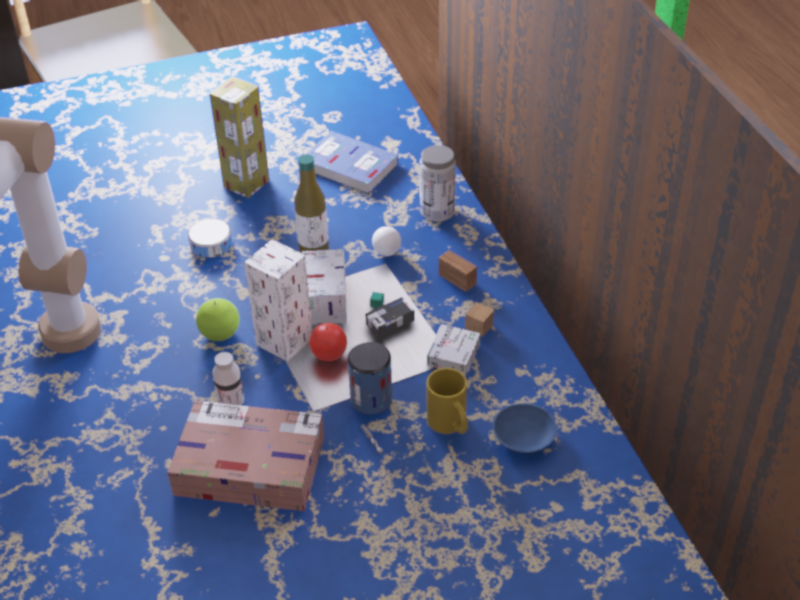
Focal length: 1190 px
**Report the depth value at the block seen at 457,270. (Unit: m) Leave out the unit.**
2.25

**I need to know if the can seen at 370,378 is closer than 1 metre to the camera.**
no

**How far off is the block seen at 457,270 from the can seen at 370,378? (Unit: m) Leave out the unit.**
0.37

**Between the box seen at 390,317 and the surface at 284,350, what's the distance? (Unit: m) Leave out the unit.**
0.20

**At what distance from the camera does the box seen at 390,317 appear? (Unit: m) Leave out the unit.**
2.17

**distance camera the surface at 381,260
(Unit: m) Leave out the unit.**
2.34

**The surface at 223,384 closer than 1 metre to the lens?**
no

**Let me know the depth of the surface at 309,333. (Unit: m) Leave out the unit.**
2.16

